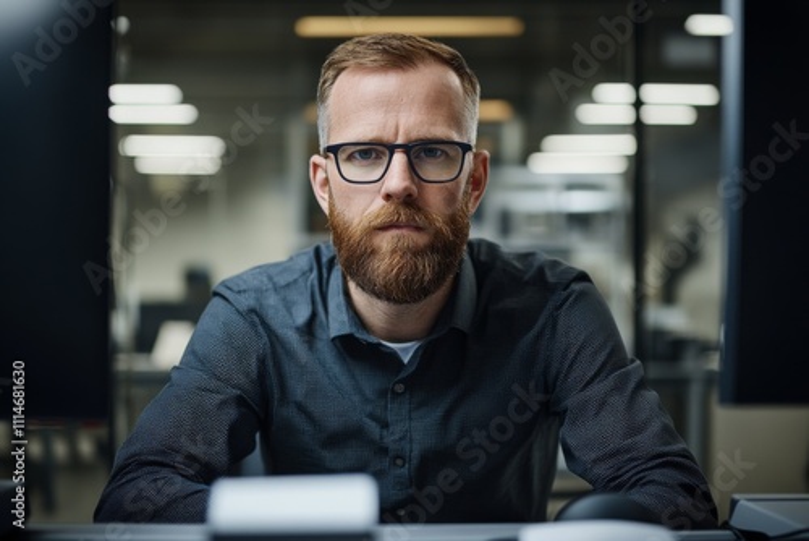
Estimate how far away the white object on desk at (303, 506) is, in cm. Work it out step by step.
Opposite edges: (207, 506), (379, 506)
Real size ≈ 11.4 cm
Apparent size = 379 − 207 = 172 px
Focal length ≈ 840 px
Distance from the camera = focal length × real size / apparent size = 840 × 11.4 / 172 = 55.7 cm
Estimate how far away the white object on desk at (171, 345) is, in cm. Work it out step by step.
Opposite edges: (180, 320), (159, 370)
Real size ≈ 30.2 cm
Apparent size = √((180 − 159)² + (370 − 320)²) = 54 px
Distance from the camera = focal length × real size / apparent size = 840 × 30.2 / 54 = 469.8 cm
